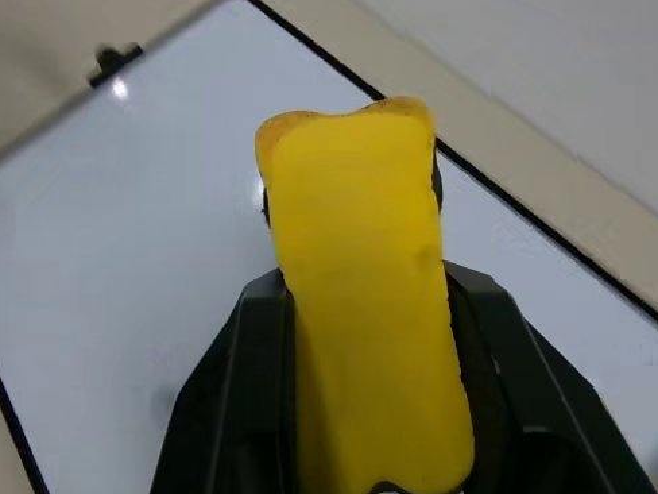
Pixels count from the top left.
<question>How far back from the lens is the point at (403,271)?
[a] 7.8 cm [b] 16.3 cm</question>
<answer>a</answer>
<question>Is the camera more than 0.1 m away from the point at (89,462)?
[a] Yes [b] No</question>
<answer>a</answer>
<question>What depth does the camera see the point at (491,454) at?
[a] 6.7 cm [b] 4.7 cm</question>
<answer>a</answer>
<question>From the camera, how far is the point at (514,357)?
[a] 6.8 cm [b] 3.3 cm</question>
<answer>a</answer>
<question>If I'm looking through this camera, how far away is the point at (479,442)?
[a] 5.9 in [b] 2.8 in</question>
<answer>b</answer>
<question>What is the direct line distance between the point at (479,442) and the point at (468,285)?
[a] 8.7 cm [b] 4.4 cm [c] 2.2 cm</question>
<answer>c</answer>
